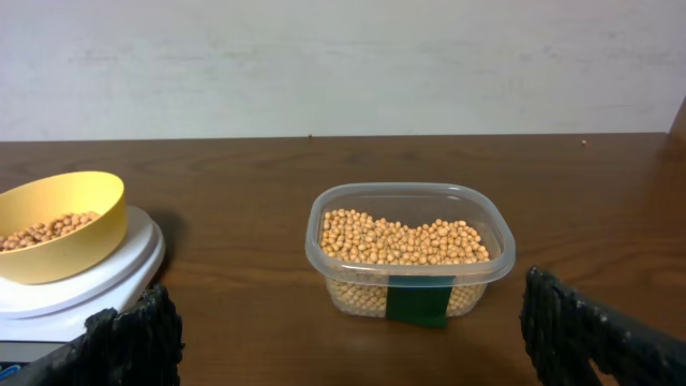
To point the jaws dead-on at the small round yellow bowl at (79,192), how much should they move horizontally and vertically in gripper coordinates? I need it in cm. left by 25.8 centimeters / down by 7.1 centimeters
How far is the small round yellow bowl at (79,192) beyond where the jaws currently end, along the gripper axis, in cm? about 23.5 centimeters
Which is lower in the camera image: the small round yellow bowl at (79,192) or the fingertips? the fingertips
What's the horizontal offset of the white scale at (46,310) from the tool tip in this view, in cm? left by 23.1 centimeters
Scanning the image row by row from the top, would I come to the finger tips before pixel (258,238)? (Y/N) N
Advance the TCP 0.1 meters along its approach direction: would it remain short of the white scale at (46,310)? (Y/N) Y
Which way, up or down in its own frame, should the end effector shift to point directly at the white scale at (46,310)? down
